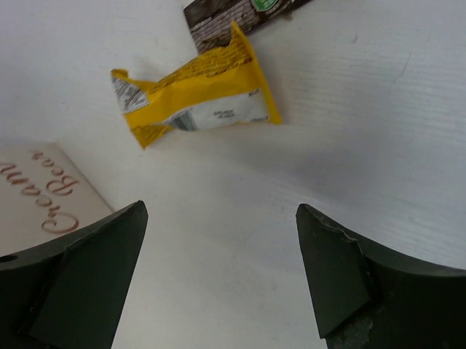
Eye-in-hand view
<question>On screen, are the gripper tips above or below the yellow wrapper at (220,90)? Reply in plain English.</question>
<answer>In the image, the gripper tips are below the yellow wrapper at (220,90).</answer>
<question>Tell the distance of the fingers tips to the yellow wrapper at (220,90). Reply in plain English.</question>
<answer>The gap is 7.5 centimeters.</answer>
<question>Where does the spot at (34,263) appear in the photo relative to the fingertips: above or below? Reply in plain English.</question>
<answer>The spot at (34,263) appears below the fingertips in the photo.</answer>
